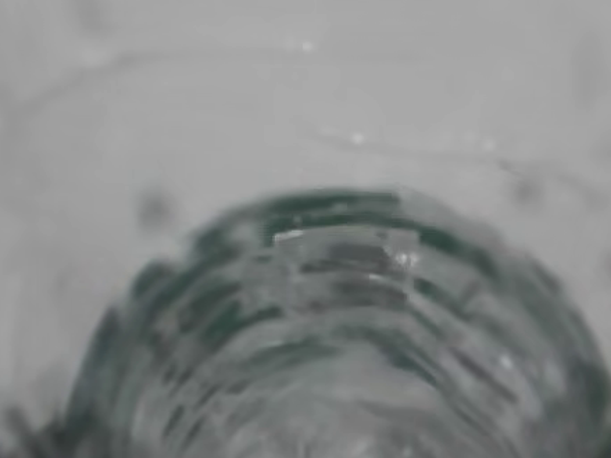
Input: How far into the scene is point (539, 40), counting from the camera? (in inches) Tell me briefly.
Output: Point (539, 40) appears at a camera distance of 10.8 in.
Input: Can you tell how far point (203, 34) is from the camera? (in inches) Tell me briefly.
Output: Point (203, 34) sits 12.2 in from the camera.
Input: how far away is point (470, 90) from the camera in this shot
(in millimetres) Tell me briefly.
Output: In camera coordinates, point (470, 90) has a depth of 258 mm.
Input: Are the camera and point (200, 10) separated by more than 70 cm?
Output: no
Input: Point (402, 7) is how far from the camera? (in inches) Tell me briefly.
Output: In camera coordinates, point (402, 7) has a depth of 12.1 in.
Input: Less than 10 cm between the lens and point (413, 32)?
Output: no
